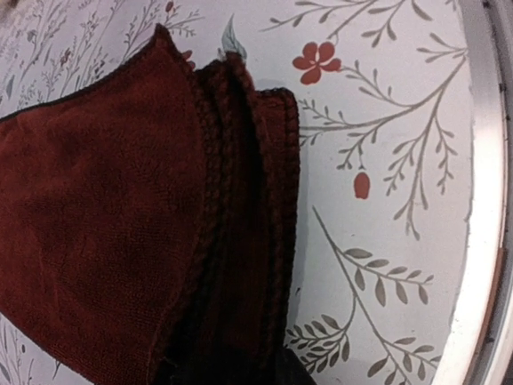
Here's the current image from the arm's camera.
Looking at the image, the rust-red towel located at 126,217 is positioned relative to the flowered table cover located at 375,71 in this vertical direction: down.
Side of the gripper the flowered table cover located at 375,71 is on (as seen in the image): right
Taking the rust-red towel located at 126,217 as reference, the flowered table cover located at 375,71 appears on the right side in the photo.
